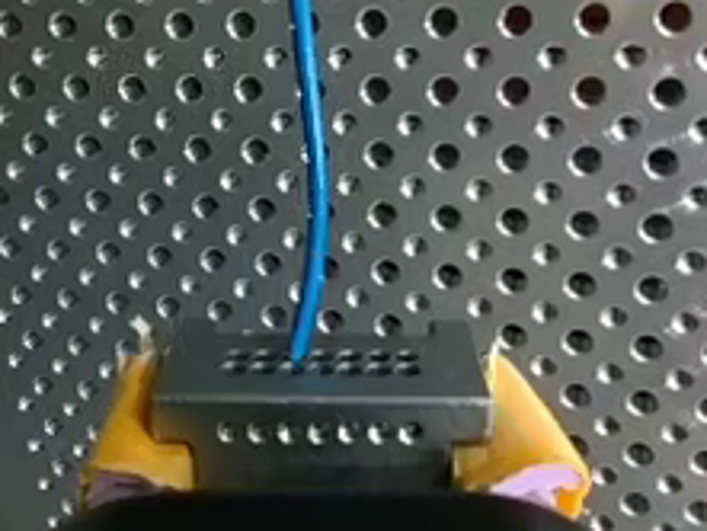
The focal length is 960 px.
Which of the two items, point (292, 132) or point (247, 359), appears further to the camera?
point (292, 132)

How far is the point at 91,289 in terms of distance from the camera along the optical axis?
0.34 metres

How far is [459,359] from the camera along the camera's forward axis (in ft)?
0.40

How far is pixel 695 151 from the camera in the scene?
27.0 centimetres

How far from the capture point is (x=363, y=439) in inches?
4.53

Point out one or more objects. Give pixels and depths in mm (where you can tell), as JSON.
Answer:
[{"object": "black connector", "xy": [321, 385], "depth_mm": 115}, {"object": "blue cable", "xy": [311, 132]}]

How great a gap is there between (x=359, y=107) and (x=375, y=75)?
0.036 feet

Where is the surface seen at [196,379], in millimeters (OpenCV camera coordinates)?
(-19, 14, 116)

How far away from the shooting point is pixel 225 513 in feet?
0.27

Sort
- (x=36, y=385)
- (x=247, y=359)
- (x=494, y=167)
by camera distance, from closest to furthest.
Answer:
(x=247, y=359), (x=494, y=167), (x=36, y=385)

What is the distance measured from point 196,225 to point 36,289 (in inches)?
2.92

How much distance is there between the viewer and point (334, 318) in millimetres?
329

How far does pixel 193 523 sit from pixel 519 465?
4.6cm

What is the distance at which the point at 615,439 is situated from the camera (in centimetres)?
31.9

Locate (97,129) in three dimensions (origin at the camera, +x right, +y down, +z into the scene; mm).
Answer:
(-84, -45, 313)

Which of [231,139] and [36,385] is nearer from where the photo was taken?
[231,139]

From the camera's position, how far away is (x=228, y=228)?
12.55 inches

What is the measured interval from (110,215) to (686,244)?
18.5 centimetres
